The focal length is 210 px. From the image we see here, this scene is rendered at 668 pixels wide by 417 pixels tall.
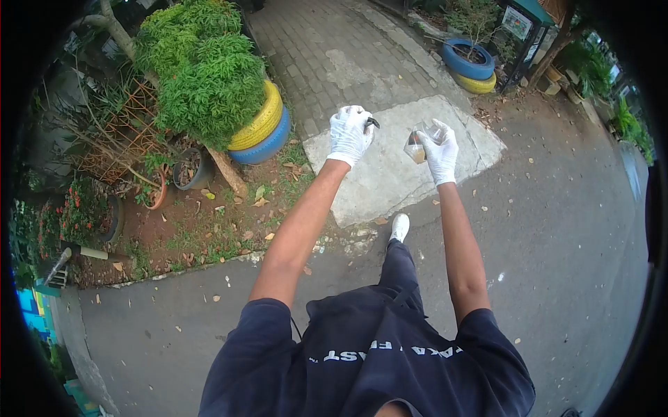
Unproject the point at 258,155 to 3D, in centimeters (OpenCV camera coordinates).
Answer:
(-62.4, -46.5, 157.7)

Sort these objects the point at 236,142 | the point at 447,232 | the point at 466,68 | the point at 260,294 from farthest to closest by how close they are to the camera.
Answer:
the point at 466,68 → the point at 236,142 → the point at 447,232 → the point at 260,294

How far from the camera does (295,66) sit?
5.973 ft

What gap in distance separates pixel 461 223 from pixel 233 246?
1.62 metres

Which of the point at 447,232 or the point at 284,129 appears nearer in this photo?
the point at 447,232

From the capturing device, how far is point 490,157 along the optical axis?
1621mm

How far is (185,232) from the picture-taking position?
5.291 feet

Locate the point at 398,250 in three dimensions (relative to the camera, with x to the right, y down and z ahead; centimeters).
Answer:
(26.3, 15.4, 87.8)

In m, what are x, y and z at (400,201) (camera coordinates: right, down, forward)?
(0.472, -0.094, 1.558)

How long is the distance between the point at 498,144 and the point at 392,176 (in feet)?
4.23

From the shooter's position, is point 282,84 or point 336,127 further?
point 282,84

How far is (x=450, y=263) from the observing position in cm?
40.8

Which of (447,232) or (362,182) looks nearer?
(447,232)

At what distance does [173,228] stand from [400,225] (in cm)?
202.6

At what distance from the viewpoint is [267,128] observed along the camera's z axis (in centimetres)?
140.2

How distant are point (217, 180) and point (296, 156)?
2.494ft

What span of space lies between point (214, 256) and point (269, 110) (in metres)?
1.24

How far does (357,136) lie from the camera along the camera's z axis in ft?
1.48

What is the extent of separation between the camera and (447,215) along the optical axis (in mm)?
425

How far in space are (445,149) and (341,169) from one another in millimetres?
249

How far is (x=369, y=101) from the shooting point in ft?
5.57

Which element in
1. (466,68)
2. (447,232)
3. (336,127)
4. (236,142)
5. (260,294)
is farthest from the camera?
(466,68)

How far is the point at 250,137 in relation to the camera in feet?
4.51
